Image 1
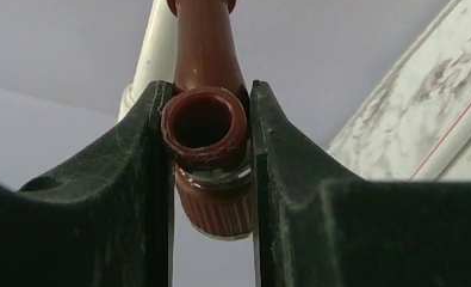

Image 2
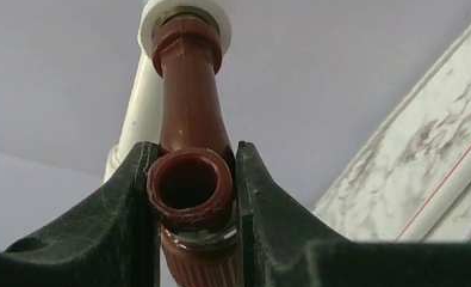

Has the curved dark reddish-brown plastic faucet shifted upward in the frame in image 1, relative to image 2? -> yes
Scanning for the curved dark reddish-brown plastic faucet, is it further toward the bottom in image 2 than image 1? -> yes
